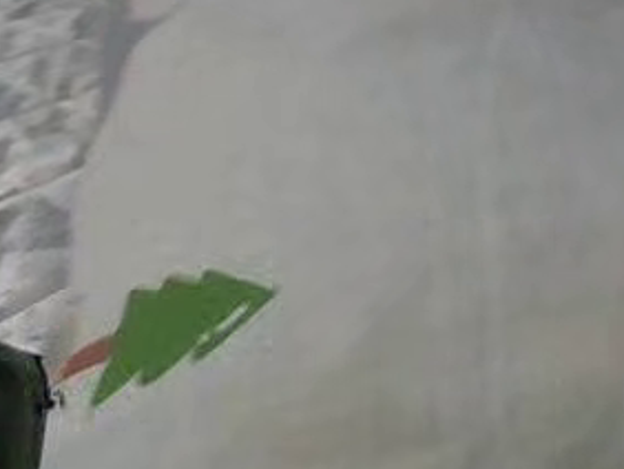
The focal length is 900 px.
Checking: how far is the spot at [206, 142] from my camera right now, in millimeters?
288
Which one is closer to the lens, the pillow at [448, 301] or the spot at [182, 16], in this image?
pillow at [448, 301]
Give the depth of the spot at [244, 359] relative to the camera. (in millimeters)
207
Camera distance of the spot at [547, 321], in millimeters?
192
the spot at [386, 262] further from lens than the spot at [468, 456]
Yes
